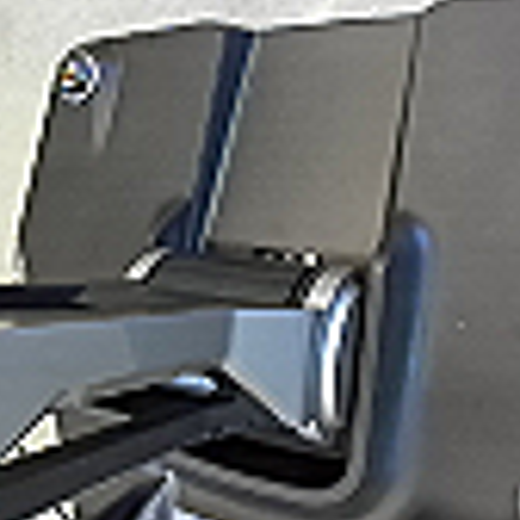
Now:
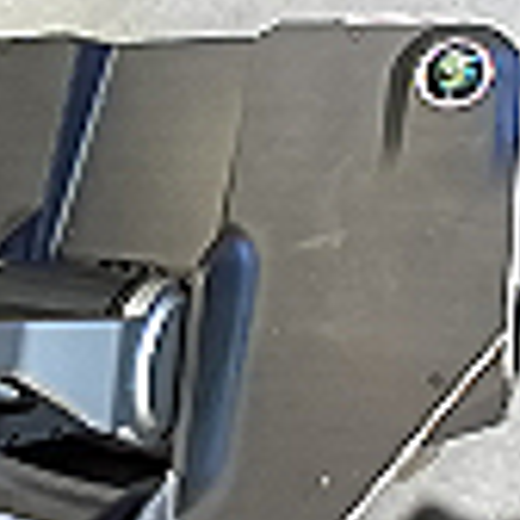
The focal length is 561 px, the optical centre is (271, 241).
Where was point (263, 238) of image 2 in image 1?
[442, 225]
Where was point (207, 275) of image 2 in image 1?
[386, 265]
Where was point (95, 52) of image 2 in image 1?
[240, 40]
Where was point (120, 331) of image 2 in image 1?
[310, 322]
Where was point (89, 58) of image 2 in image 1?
[235, 46]
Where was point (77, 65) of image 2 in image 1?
[224, 53]
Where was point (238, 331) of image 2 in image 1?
[418, 325]
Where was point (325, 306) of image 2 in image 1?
[518, 299]
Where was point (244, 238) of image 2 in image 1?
[422, 225]
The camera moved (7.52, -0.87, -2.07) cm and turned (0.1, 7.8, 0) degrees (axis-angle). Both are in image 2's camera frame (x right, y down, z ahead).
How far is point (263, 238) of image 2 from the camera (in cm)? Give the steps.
Match in image 1: (442, 225)
Lens distortion: small
Without the rotation = (442, 225) rotated by (-0.1, -7.8, 0) degrees = (361, 226)
Parallax in x = 361 − 263 = 98 px
Pixels from centre = 361 − 271 = 90 px
Depth = (focal length × move right − pixels from centre × move ahead) / parallax = (561 × 7.52 − 90 × (-2.07)) / 98 = (4218.72 − (-186.3)) / 98 = 4405.02 / 98 = 44.9 cm
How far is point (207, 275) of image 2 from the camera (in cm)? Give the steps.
Match in image 1: (386, 265)
Lens distortion: small
Without the rotation = (386, 265) rotated by (-0.1, -7.8, 0) degrees = (308, 266)
Parallax in x = 308 − 207 = 101 px
Pixels from centre = 308 − 271 = 37 px
Depth = (focal length × move right − pixels from centre × move ahead) / parallax = (561 × 7.52 − 37 × (-2.07)) / 101 = (4218.72 − (-76.59)) / 101 = 4295.31 / 101 = 42.5 cm
